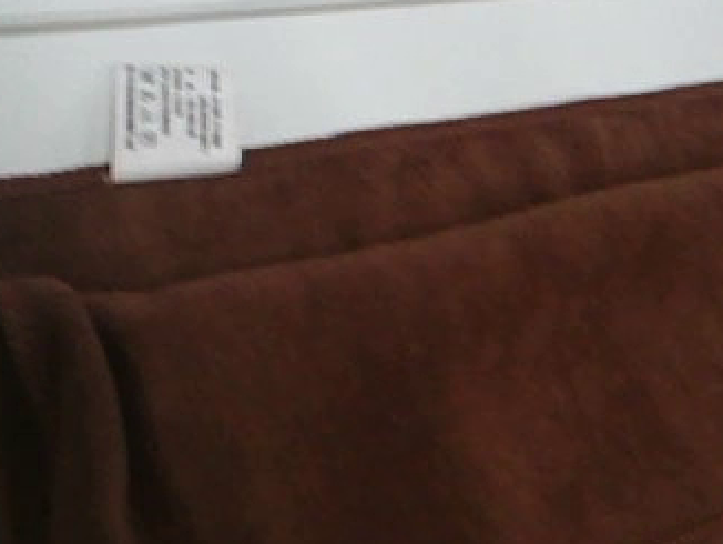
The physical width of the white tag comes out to 2.6cm.
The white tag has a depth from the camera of 24.2cm.
